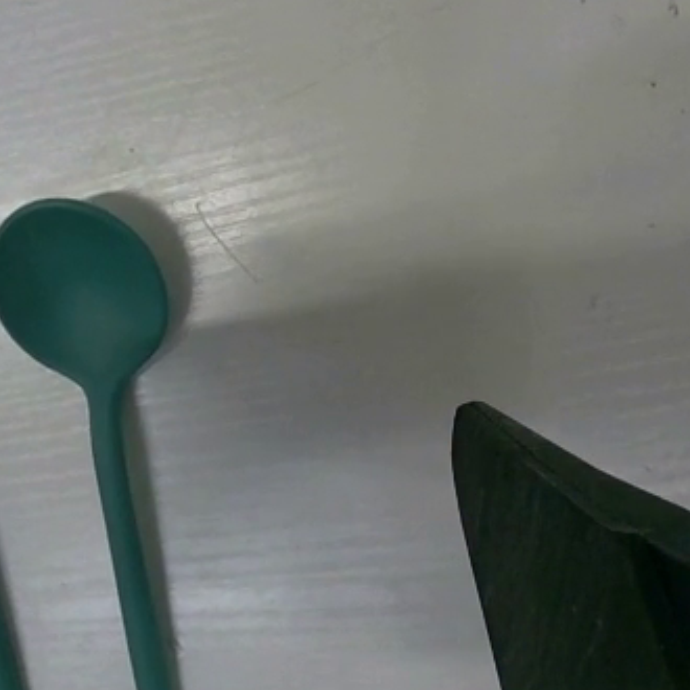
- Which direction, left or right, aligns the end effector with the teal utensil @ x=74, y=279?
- left
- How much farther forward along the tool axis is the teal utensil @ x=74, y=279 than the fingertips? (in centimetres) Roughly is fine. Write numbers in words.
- four centimetres
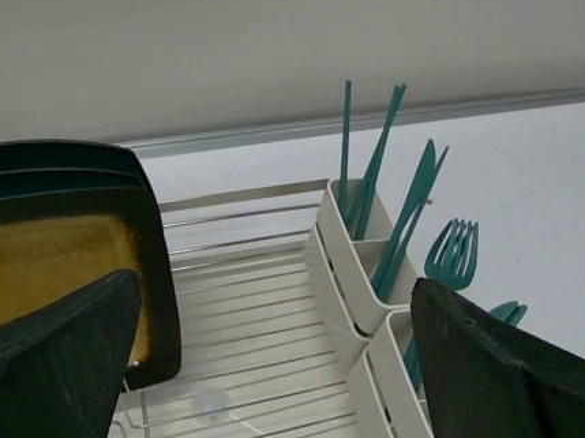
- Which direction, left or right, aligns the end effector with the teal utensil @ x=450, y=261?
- right
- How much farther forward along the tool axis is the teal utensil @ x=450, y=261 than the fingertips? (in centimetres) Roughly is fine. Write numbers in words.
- thirteen centimetres
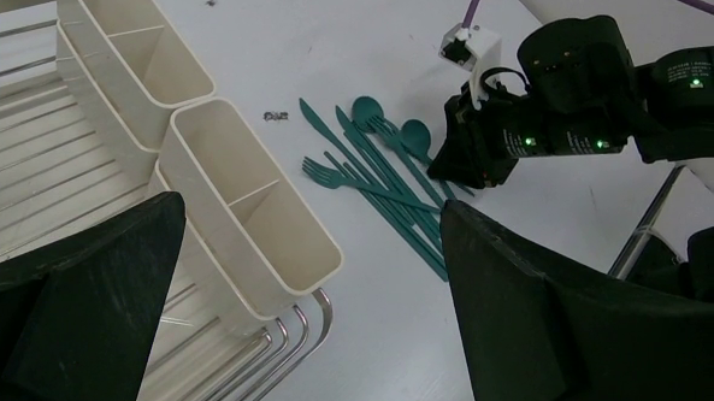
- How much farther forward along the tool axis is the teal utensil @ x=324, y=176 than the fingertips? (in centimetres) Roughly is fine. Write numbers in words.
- twenty-two centimetres
